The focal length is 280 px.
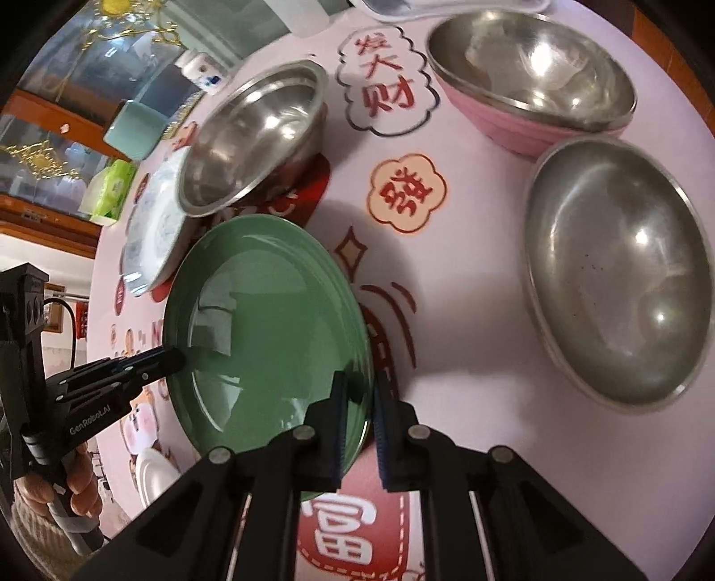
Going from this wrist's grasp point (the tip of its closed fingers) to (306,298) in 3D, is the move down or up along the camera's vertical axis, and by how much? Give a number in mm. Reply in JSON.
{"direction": "up", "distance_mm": 42}

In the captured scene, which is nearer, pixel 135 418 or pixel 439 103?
pixel 439 103

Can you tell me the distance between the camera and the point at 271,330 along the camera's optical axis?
156mm

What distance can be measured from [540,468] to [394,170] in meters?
0.198

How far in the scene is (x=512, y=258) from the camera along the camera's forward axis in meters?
0.127

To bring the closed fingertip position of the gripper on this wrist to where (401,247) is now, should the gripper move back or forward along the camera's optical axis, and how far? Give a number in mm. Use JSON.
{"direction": "forward", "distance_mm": 22}

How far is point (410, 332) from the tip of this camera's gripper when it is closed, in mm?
38

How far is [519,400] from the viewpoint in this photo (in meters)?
0.116

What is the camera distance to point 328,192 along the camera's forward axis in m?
0.176

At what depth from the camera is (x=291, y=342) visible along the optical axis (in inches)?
5.88

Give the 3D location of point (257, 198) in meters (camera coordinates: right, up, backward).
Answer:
(-0.072, 0.078, -0.174)

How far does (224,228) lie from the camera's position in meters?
0.156

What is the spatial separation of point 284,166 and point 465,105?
0.359 ft

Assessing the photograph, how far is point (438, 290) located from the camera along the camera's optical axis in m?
0.141

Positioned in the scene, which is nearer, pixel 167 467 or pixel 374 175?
pixel 374 175

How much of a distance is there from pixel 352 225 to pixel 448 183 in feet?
0.214

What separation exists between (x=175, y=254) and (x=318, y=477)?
227mm

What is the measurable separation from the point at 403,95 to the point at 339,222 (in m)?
0.122

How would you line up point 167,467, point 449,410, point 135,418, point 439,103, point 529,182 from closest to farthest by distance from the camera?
point 529,182, point 449,410, point 439,103, point 167,467, point 135,418

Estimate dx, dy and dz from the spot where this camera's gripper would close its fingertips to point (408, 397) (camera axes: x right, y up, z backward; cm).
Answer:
(2.6, -1.1, -1.0)

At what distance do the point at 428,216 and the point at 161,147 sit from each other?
52.0cm

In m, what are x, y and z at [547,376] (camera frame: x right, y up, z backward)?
(0.096, -0.035, -0.113)

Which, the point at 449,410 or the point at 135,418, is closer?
the point at 449,410

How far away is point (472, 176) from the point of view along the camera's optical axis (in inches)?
5.51

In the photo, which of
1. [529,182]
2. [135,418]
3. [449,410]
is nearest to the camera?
[529,182]

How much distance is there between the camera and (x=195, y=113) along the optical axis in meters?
0.315

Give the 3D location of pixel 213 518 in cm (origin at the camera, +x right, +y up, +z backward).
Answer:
(-3.4, -4.9, -4.3)
